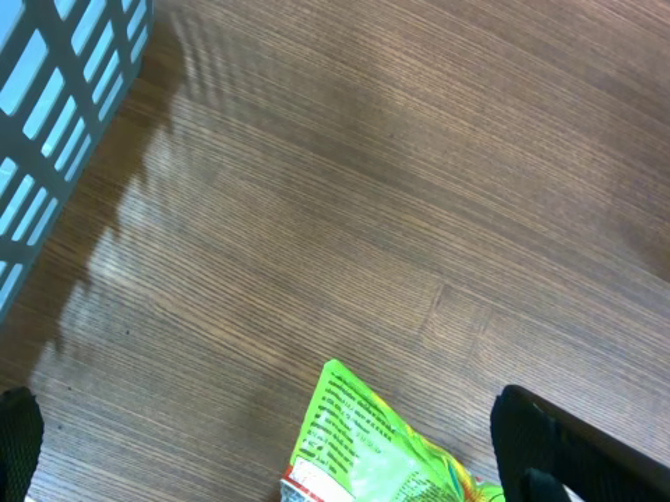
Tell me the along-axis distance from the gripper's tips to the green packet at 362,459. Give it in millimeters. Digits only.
103
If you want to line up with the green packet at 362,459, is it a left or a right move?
right
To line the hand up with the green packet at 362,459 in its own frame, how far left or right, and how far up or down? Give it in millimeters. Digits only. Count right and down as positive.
[52, 140]
